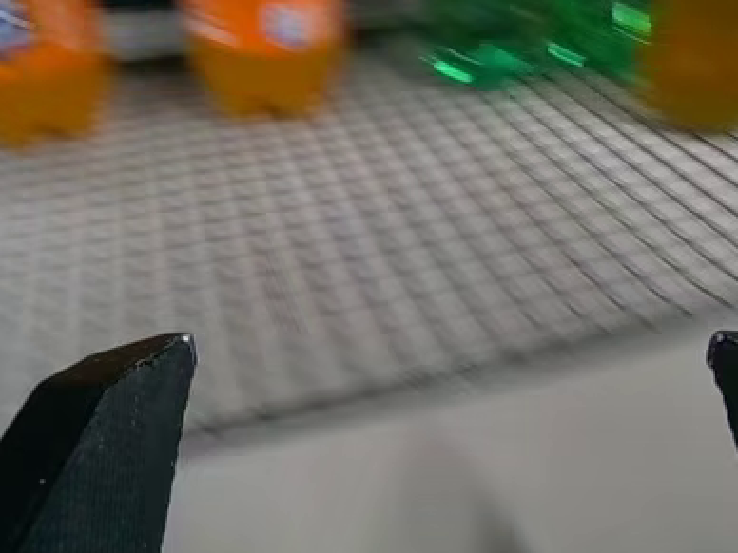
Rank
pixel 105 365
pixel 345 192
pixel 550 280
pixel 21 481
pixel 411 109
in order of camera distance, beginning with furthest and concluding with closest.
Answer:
pixel 411 109 → pixel 345 192 → pixel 550 280 → pixel 105 365 → pixel 21 481

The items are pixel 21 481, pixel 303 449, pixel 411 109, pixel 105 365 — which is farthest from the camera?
pixel 411 109

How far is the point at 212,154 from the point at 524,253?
0.423 feet

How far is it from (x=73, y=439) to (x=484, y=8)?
0.284 metres

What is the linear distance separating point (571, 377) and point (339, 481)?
2.32 inches

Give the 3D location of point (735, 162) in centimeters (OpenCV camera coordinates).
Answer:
(12.9, -4.0, 26.2)

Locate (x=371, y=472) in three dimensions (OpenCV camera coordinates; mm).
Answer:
(1, 39, 148)

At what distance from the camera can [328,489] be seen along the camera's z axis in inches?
5.69

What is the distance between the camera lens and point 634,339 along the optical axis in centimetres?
18.0

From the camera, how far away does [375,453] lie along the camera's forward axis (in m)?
0.152

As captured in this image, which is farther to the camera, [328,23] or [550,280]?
[328,23]

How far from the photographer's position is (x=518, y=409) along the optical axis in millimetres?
160

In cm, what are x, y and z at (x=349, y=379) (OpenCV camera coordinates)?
(-0.4, 2.4, 17.2)

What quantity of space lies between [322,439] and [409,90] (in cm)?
21.5

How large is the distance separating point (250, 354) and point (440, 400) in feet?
0.159

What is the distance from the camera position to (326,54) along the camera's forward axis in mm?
294

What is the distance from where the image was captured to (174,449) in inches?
3.79

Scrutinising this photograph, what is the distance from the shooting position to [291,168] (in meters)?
0.272

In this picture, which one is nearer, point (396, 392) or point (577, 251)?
point (396, 392)

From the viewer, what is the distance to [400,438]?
0.508 ft

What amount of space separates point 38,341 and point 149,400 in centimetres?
11.8

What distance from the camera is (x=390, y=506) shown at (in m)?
0.140
